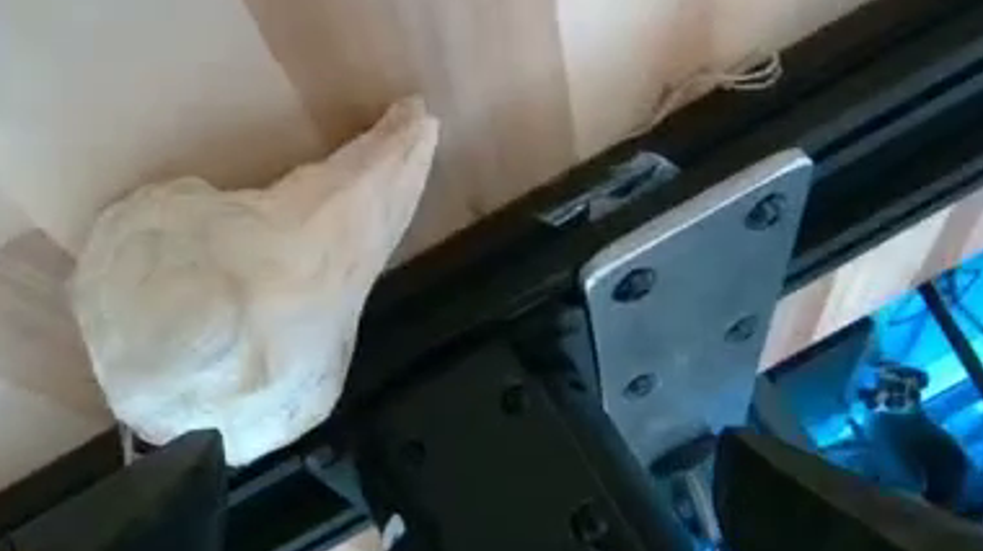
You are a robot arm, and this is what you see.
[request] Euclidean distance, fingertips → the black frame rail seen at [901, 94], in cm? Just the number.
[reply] 12.0
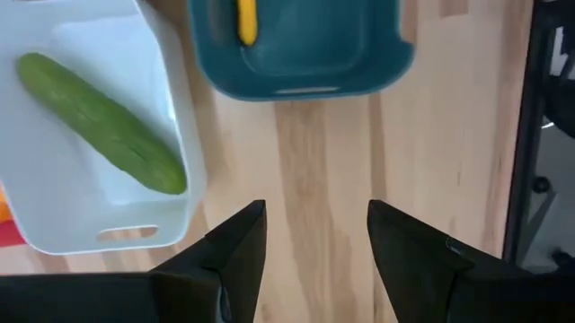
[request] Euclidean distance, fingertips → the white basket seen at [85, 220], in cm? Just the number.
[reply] 26.9
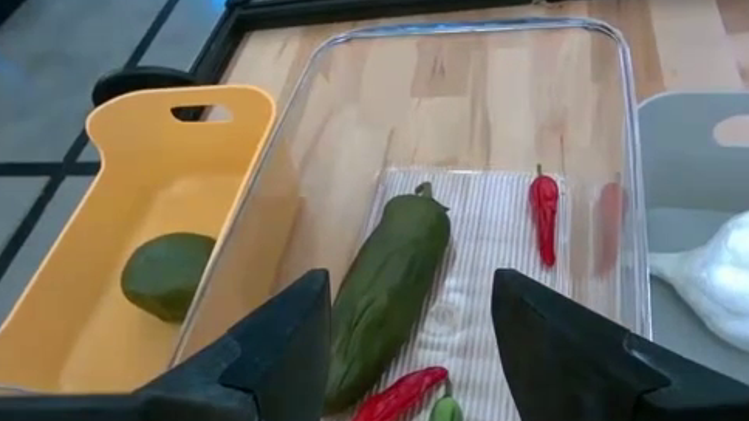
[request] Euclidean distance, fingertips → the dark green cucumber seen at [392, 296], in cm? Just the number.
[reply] 14.5
